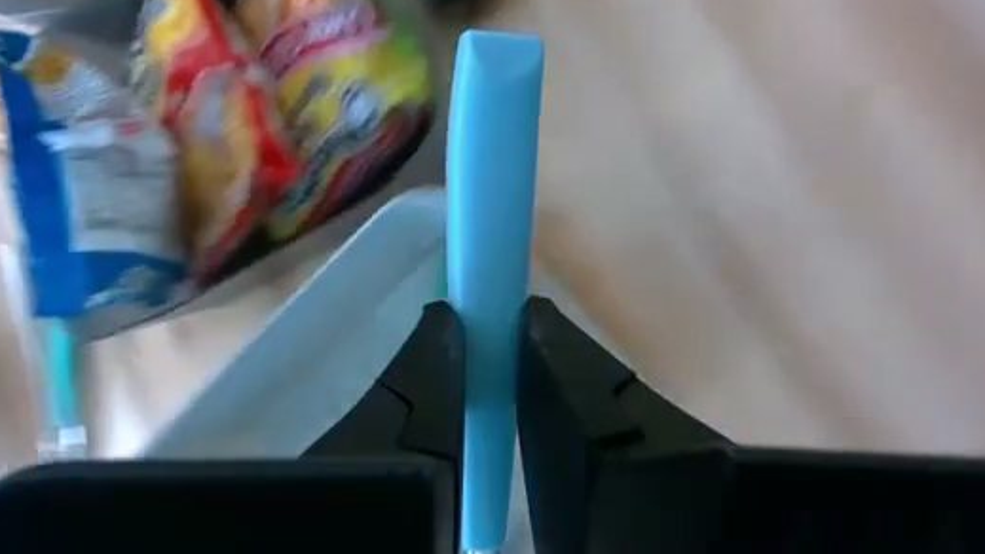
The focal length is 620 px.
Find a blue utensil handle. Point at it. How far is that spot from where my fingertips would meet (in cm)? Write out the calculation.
Where the fingertips would meet: at (479, 327), depth ≈ 11.0 cm
Blue utensil handle: at (500, 59), depth ≈ 9.1 cm
Forward = object depth - fingertip depth = 9.1 - 11.0 = -1.9 cm
Right of the fingertips ≈ 0.1 cm
Down from the fingertips ≈ -4.3 cm
Total distance = √(forward² + right² + down²) = √((-1.9)² + 0.1² + (-4.3)²) = 4.7 cm
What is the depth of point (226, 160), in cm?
23.6
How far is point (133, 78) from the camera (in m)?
0.28
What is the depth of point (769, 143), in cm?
25.2
